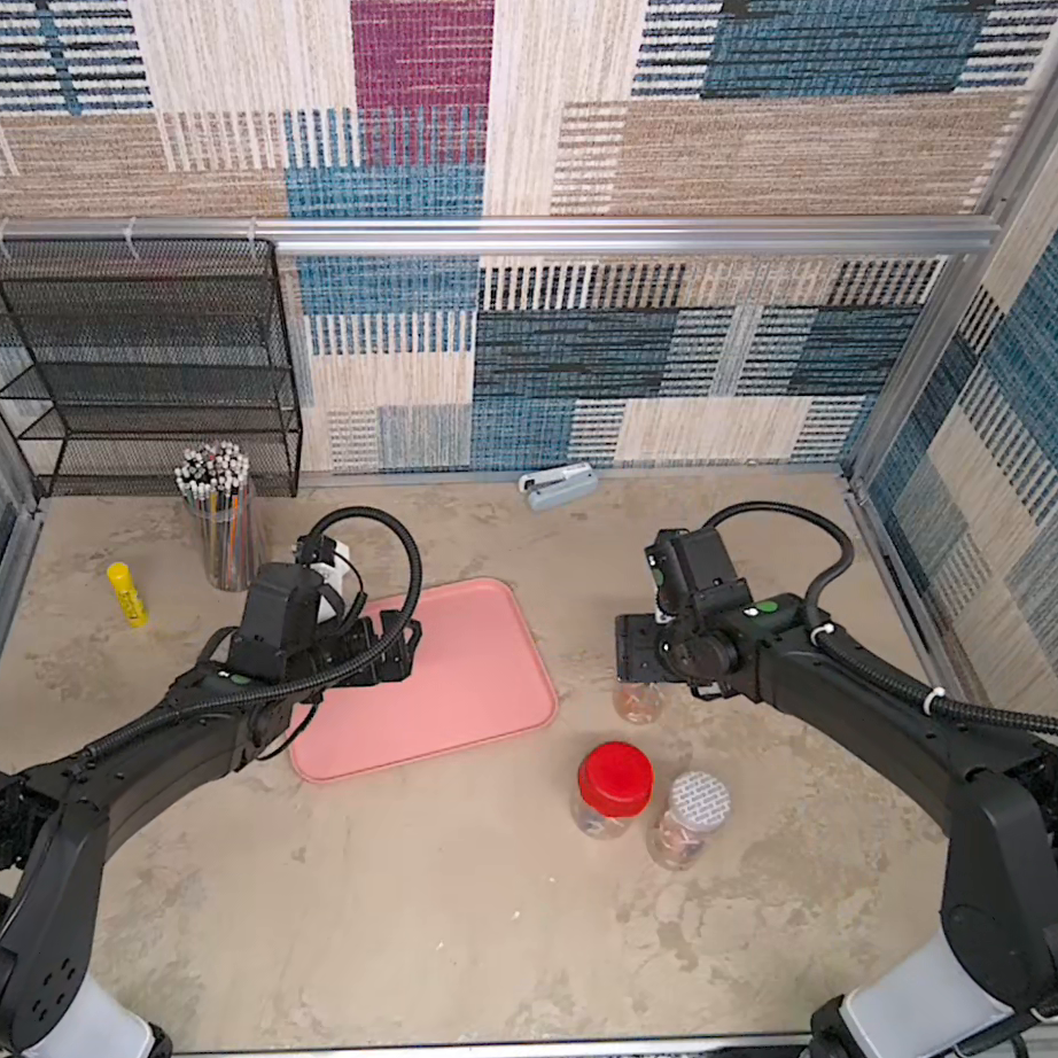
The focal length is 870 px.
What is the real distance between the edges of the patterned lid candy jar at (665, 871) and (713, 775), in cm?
13.7
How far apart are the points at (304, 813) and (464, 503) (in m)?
0.486
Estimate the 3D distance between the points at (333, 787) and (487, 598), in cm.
30.4
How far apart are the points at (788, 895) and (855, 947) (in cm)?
7.1
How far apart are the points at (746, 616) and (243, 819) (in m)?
0.565
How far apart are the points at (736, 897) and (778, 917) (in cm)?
4.1
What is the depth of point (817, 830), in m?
0.908
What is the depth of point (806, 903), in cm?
86.3
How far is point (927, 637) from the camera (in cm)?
111.8
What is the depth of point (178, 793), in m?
0.593
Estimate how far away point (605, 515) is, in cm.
118.5
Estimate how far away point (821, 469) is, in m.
1.252
